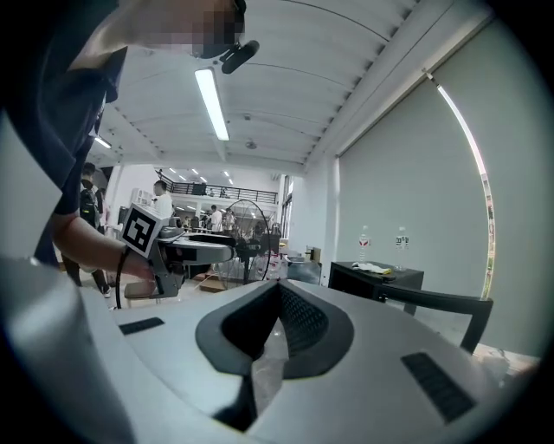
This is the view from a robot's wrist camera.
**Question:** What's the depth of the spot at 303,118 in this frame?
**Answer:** Around 5.9 feet

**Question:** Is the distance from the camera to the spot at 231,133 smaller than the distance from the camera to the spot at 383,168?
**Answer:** No

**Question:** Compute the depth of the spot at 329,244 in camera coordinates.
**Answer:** Around 6.5 feet

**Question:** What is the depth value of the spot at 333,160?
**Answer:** Around 7.2 feet

